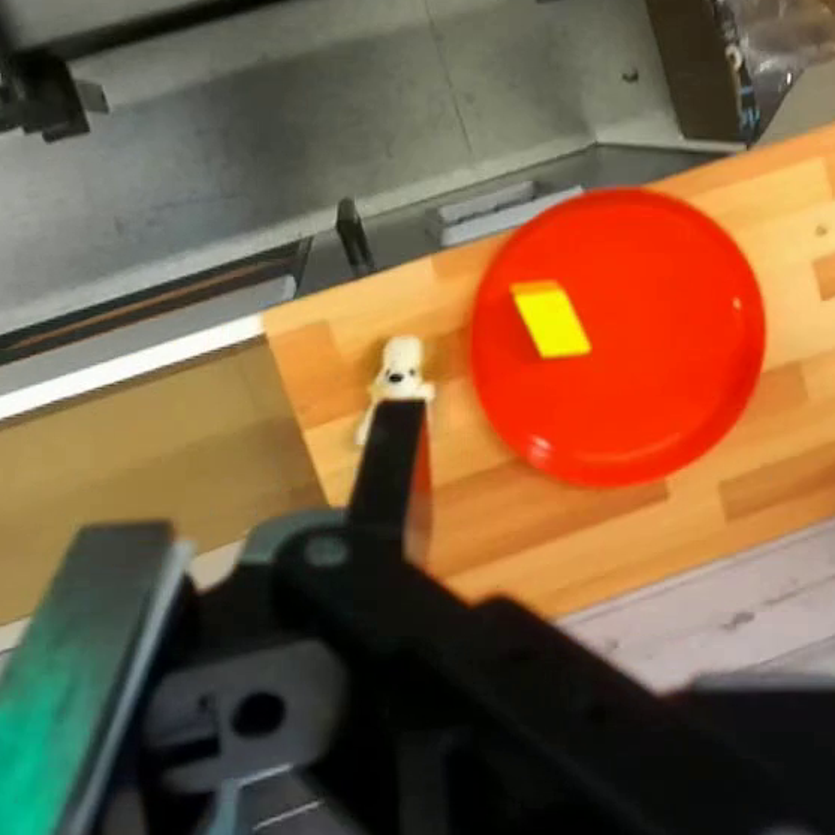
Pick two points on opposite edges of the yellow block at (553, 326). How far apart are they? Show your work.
True size ~ 5.0 cm
Endpoints: (531, 281), (568, 356)
Apparent size = sqrt((568 - 531)**2 + (356 - 281)**2) = 84 px
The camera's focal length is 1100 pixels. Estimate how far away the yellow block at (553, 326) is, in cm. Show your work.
Distance from the camera = focal length * true size / apparent size = 1100 * 5.0 / 84 = 65.5 cm
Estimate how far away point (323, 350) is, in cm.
64.2
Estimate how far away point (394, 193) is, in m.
1.185
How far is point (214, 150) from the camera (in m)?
1.153
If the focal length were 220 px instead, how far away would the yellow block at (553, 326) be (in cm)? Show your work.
Distance from the camera = focal length * true size / apparent size = 220 * 5.0 / 84 = 13.1 cm
